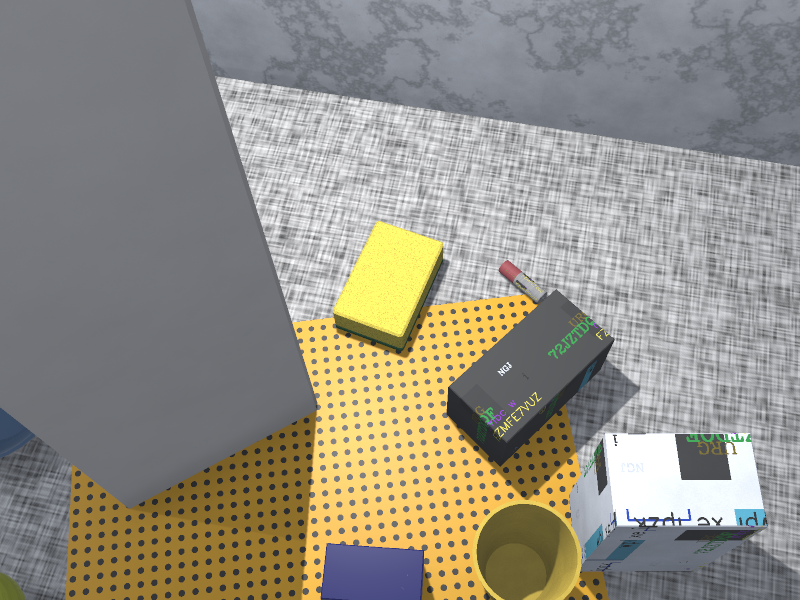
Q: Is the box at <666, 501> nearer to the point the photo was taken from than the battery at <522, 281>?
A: yes
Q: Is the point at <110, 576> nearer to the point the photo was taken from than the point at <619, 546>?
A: no
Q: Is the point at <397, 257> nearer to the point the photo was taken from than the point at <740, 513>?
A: no
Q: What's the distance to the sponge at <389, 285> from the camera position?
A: about 0.794 meters
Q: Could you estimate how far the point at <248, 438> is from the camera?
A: about 0.749 meters
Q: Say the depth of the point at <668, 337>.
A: about 0.802 meters
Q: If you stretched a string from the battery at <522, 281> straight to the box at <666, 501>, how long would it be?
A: about 0.296 meters
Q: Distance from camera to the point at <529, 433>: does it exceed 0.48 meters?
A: yes
